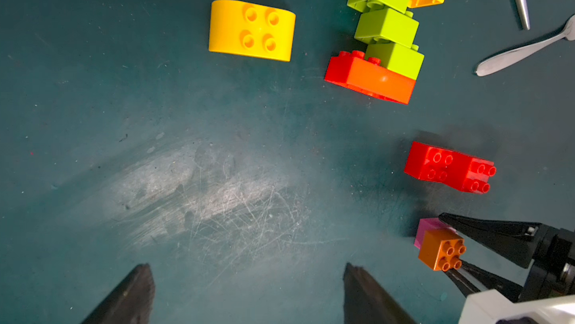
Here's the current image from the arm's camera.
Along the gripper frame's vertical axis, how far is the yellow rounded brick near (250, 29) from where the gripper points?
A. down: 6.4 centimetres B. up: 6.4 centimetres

B

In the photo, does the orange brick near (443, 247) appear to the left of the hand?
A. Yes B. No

B

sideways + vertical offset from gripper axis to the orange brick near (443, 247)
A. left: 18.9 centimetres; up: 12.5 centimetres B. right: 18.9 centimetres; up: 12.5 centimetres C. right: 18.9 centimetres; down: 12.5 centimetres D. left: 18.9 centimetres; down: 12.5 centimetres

C

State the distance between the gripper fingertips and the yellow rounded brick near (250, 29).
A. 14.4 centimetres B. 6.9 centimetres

A

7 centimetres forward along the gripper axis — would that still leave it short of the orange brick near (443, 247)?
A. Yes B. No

A

